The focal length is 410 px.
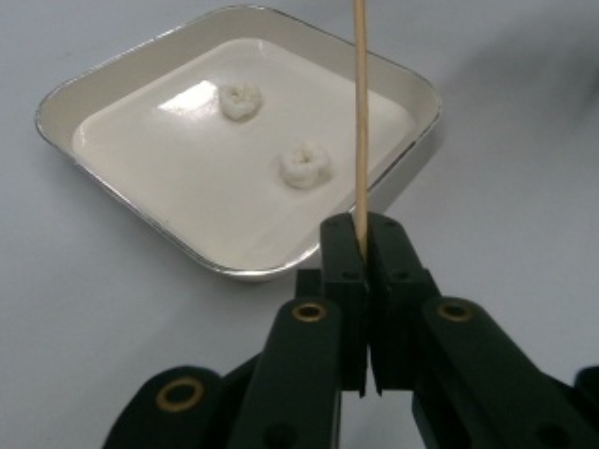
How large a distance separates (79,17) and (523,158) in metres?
0.286

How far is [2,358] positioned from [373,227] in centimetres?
13.3

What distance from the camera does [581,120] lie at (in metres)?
0.222

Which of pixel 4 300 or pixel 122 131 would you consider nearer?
pixel 4 300

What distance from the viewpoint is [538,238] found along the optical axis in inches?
6.83

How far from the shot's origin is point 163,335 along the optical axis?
0.473ft

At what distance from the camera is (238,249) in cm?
16.5

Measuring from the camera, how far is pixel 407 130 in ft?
0.691

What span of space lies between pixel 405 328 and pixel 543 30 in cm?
30.5

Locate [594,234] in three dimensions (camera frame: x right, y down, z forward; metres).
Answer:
(0.131, 0.005, 0.175)

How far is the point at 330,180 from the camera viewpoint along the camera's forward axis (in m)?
0.188

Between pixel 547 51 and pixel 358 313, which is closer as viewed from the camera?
pixel 358 313

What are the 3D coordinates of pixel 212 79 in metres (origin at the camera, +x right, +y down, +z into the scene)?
(-0.049, -0.082, 0.231)

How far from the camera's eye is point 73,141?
19.7 cm

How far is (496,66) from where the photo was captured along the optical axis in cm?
25.4

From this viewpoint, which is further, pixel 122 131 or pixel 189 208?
pixel 122 131

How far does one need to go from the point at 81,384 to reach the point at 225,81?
0.549 feet

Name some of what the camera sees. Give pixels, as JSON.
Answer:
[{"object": "shallow white tray", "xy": [227, 268]}, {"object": "thin wooden skewer", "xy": [360, 113]}]
